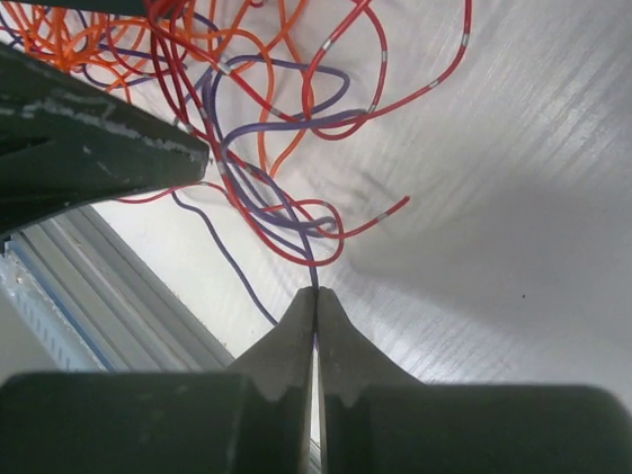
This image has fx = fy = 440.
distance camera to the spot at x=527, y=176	12.6 cm
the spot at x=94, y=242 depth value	26.6 cm
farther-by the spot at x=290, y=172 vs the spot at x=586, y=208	5.2 cm
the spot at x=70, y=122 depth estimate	8.8 cm
